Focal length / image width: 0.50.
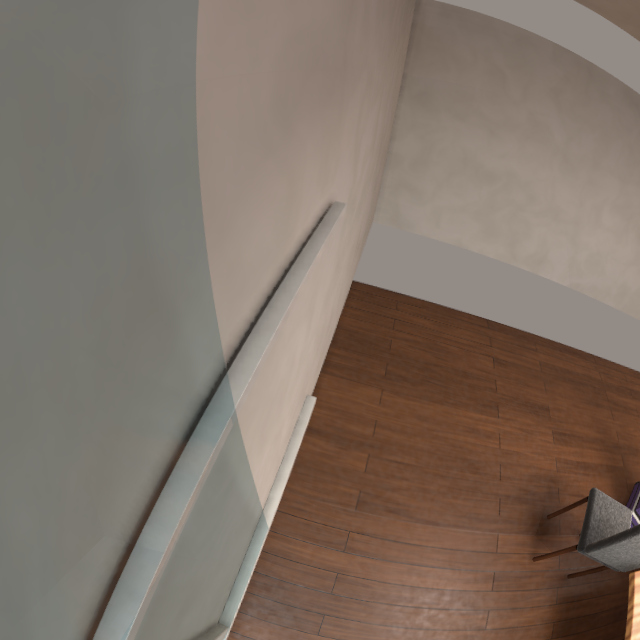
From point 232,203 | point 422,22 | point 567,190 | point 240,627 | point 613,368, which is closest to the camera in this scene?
point 232,203

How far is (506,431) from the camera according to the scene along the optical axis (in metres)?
2.048

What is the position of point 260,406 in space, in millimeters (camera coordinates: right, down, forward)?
(-155, 225, 798)

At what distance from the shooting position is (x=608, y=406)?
7.347 ft

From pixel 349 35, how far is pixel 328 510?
6.804 ft

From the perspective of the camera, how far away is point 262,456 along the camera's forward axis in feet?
3.273

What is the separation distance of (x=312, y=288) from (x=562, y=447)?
2.473m

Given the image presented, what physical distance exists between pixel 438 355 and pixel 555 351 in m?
1.510

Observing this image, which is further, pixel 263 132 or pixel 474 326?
pixel 474 326

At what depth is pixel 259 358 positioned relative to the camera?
0.507 meters

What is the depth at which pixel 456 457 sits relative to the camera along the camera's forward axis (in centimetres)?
189.2

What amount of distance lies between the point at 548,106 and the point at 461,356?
3048mm

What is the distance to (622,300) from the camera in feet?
11.323

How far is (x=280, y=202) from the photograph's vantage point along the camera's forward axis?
0.532 m

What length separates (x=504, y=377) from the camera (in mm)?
2428

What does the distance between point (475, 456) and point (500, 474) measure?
0.790ft

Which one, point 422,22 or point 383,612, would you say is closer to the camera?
point 383,612

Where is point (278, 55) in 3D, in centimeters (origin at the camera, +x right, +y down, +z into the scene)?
(-5.6, -35.5, 32.2)

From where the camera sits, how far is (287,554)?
1.394 metres

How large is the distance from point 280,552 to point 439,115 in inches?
165.08

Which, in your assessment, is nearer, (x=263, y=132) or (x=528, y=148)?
(x=263, y=132)

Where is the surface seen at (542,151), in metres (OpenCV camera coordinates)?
(2.620, -1.984, 2.744)

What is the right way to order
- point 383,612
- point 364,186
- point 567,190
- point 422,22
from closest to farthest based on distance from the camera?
point 383,612 → point 364,186 → point 422,22 → point 567,190
